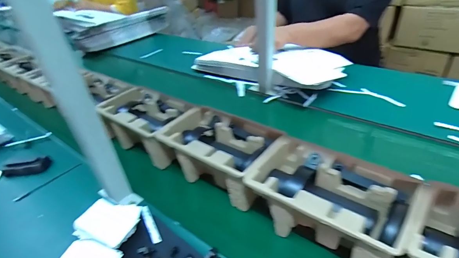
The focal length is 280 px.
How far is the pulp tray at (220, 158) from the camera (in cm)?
56.6
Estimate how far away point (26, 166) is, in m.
0.668
